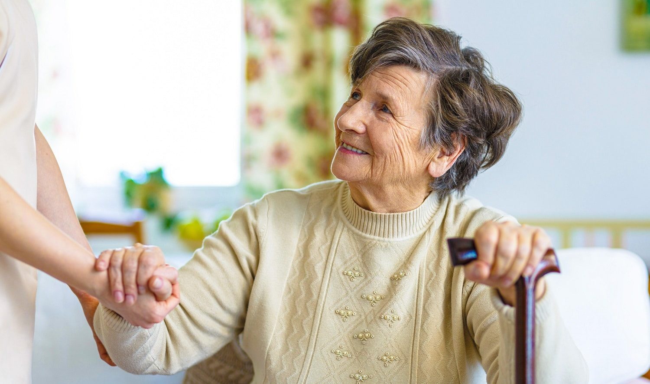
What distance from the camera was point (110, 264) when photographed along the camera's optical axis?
1008 millimetres

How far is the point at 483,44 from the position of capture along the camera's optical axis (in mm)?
3098

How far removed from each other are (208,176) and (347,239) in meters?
2.31

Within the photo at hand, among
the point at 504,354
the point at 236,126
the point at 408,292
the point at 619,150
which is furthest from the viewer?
the point at 236,126

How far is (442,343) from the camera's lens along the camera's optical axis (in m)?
1.32

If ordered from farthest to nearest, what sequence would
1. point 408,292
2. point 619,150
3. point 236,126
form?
point 236,126
point 619,150
point 408,292

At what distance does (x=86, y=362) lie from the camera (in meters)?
1.65

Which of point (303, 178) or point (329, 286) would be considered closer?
point (329, 286)

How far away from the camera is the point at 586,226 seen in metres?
3.04

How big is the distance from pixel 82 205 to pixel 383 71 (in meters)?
2.74

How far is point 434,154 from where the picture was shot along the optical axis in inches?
55.9

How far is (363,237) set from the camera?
142cm

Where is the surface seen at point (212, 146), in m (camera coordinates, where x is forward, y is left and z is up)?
(3.58, 0.67, 0.27)

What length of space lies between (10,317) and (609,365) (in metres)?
1.34

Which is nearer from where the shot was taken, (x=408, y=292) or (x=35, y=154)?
(x=35, y=154)

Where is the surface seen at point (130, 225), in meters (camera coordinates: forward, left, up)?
(2.86, 0.93, -0.16)

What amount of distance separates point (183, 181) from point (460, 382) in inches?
104

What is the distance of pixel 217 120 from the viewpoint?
11.7ft

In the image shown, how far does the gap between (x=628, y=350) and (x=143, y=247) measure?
1.21 m

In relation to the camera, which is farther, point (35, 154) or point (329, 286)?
point (329, 286)

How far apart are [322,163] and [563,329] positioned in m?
2.23

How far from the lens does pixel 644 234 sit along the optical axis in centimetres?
302

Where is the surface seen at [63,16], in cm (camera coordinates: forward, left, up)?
(336, 147, 98)
